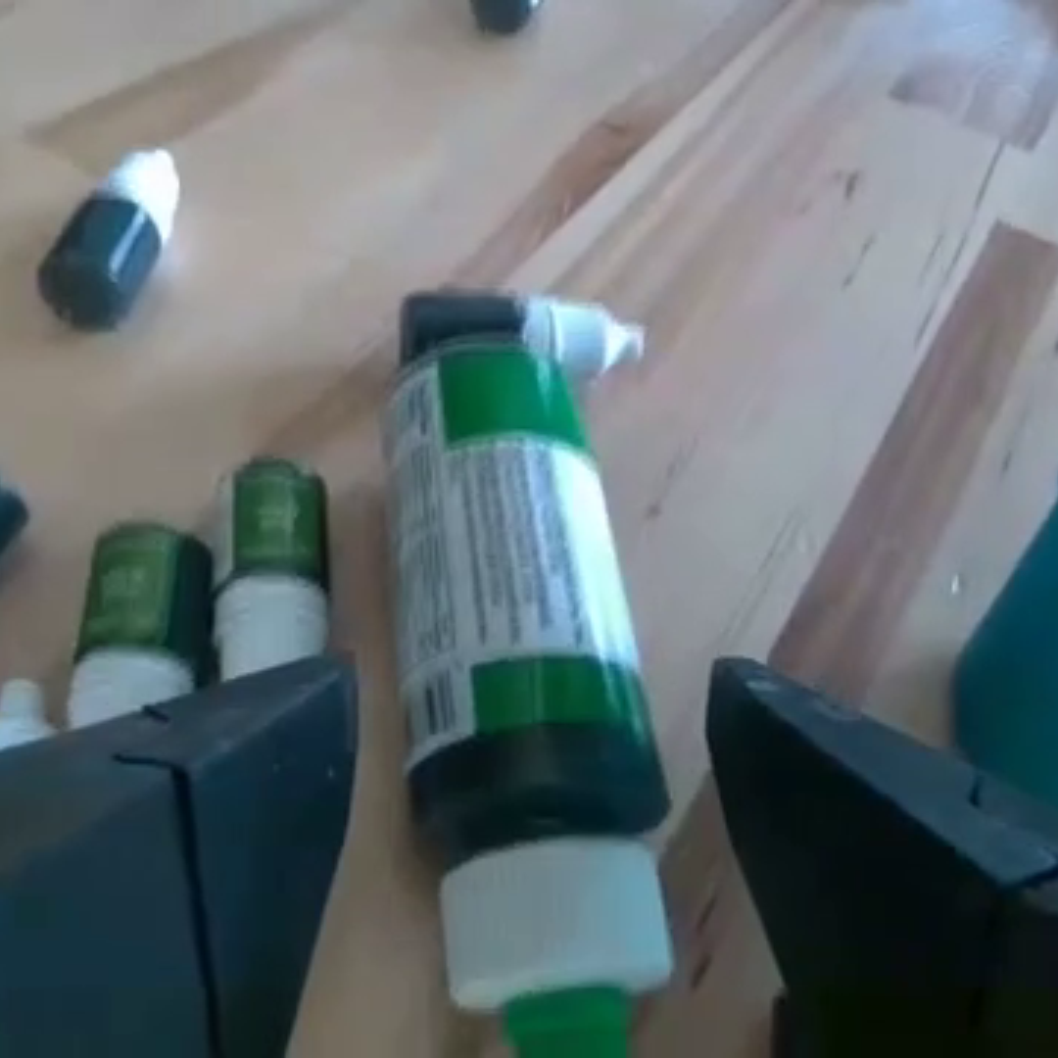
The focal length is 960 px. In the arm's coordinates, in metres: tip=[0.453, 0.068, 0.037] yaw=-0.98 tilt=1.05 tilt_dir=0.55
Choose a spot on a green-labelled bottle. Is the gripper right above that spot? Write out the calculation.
Green-labelled bottle: at (512, 633)
Where the gripper would land: (537, 729)
Gap right in the picture ≈ -0.002 m
Gap up in the picture ≈ 0.013 m
Picture right, in the arm's axes = (cos(yaw), sin(yaw)) = (cos(-0.98), sin(-0.98)) = (0.557, -0.830)
Picture up, in the arm's axes = (-sin(yaw), cos(yaw)) = (0.830, 0.557)
Move = gap right · picture right + gap up · picture up = -0.002 · (0.557, -0.830) + 0.013 · (0.830, 0.557) = (0.010, 0.009) m
New position = tip + move = (0.453, 0.068) + (0.010, 0.009) = (0.463, 0.077) m
Distance to move = √(0.010² + 0.009²) = 0.013 m
Lined up (within 0.02 m)? 0.013 < 0.02, so yes
